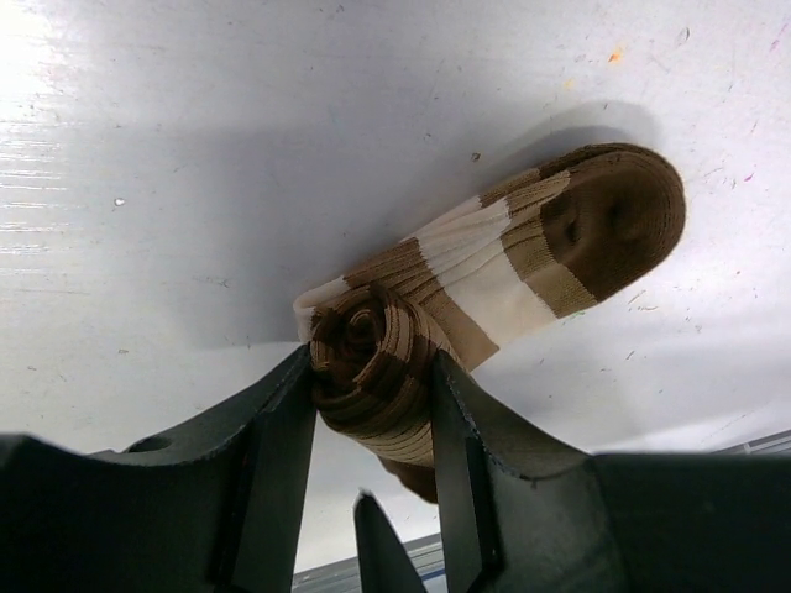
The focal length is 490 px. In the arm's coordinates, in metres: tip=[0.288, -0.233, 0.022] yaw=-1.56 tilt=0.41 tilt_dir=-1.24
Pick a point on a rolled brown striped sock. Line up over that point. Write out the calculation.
Rolled brown striped sock: pixel (494, 264)
Spot straight below the gripper: (374, 357)
Gap right in the picture ≈ 0.044 m
Gap up in the picture ≈ 0.018 m
Picture right, in the arm's axes = (cos(yaw), sin(yaw)) = (cos(-1.56), sin(-1.56)) = (0.011, -1.000)
Picture up, in the arm's axes = (-sin(yaw), cos(yaw)) = (1.000, 0.011)
Move = gap right * picture right + gap up * picture up = 0.044 * (0.011, -1.000) + 0.018 * (1.000, 0.011) = (0.018, -0.044) m
Target = tip + move = (0.288, -0.233) + (0.018, -0.044) = (0.306, -0.277) m
Distance to move = sqrt(0.018^2 + (-0.044)^2) = 0.048 m
Lined up before the move (within 0.02 m)? 0.048 >= 0.02, so no
